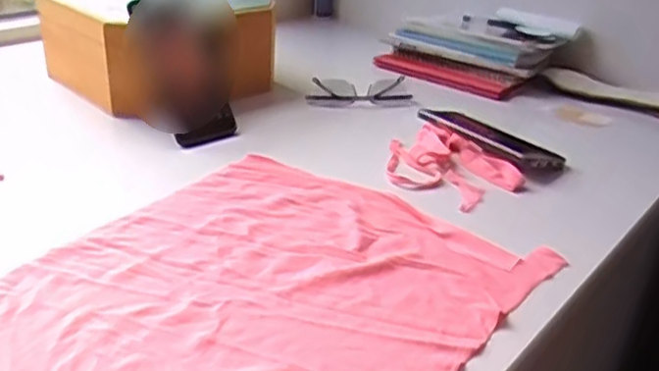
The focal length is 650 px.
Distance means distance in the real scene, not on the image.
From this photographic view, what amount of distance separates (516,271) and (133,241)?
0.303 metres

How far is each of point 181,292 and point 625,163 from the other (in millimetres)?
742

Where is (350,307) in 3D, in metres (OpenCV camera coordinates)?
(0.015, 0.085, 0.454)

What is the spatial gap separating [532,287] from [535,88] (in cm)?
44.3

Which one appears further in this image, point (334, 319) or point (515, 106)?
point (515, 106)

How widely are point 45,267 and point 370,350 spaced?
0.797ft

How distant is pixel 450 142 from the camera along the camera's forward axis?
70.1 centimetres

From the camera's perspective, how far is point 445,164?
711 millimetres

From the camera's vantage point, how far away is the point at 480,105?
0.890m

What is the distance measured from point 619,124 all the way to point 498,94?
6.41 inches

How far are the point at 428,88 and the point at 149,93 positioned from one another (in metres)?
0.412

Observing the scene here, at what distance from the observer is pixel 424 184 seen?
0.630 metres

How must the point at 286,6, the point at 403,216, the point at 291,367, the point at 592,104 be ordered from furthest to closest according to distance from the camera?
the point at 286,6 → the point at 592,104 → the point at 403,216 → the point at 291,367

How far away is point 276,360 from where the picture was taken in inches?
15.80

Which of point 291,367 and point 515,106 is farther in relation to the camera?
point 515,106

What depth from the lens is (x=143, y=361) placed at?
39.6 centimetres

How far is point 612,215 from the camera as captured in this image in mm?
1080

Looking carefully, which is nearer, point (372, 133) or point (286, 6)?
point (372, 133)

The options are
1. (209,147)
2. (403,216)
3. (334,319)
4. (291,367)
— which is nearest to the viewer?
(291,367)

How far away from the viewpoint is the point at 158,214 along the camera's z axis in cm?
55.2

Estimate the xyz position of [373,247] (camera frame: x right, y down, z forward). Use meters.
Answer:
(0.035, 0.051, 0.528)

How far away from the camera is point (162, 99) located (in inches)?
26.76

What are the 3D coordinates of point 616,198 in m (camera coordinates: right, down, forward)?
(0.459, 0.021, 1.041)
